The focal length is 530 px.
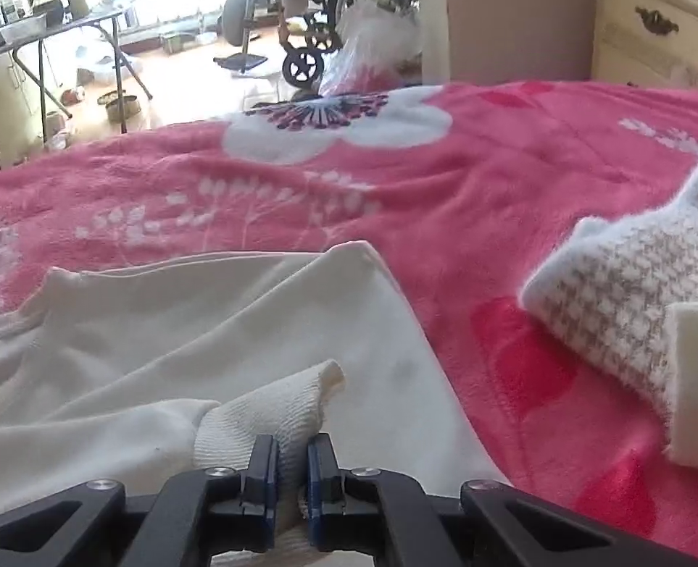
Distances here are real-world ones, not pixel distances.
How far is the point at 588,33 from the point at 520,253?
1268 millimetres

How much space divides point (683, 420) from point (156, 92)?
228.5 centimetres

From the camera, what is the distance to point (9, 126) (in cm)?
165.7

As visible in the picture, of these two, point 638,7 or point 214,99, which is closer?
point 638,7

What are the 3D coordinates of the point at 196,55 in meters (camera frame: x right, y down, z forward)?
(-0.713, -1.122, 2.401)

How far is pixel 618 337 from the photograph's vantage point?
0.24 metres

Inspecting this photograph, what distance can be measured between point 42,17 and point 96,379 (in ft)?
5.90

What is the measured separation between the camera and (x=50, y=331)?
26.7 centimetres

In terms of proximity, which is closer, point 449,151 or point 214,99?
point 449,151

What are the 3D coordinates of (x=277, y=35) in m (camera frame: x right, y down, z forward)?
(-0.273, -1.024, 2.049)

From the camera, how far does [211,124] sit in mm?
468

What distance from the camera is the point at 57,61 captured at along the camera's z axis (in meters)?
1.95

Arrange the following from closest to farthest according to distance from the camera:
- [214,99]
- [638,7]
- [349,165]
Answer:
[349,165] → [638,7] → [214,99]

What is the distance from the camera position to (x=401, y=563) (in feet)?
0.21

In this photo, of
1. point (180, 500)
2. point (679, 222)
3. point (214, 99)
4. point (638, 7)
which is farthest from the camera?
point (214, 99)

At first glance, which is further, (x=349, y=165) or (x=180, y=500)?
(x=349, y=165)

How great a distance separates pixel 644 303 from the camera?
23.5 centimetres

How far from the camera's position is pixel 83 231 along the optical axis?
355 millimetres

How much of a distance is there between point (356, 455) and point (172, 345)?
4.48 inches

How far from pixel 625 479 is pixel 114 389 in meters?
0.23

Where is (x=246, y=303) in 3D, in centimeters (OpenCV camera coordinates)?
(-5.4, 1.1, 28.3)

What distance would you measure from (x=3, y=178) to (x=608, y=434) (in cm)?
53.7

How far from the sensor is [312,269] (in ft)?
0.95
